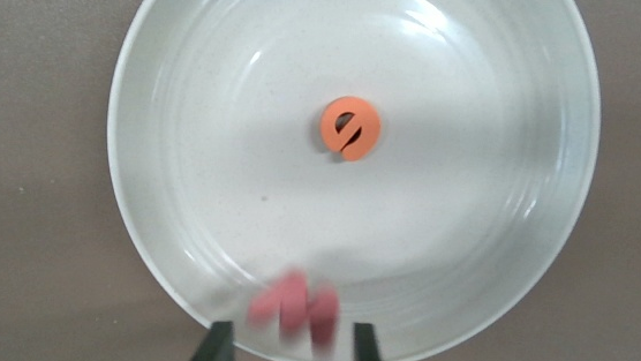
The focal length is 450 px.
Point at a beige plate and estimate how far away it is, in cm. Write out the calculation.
Pixel: (185, 80)
Edge pixels: (107, 140), (597, 140)
Size in the image = 597 - 107 = 490 px
True size ≈ 19.7 cm
Distance = focal length * true size / size in the image = 450 * 19.7 / 490 = 18.1 cm
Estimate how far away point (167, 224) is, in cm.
18.9
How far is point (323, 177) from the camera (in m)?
0.202
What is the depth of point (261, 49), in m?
0.184
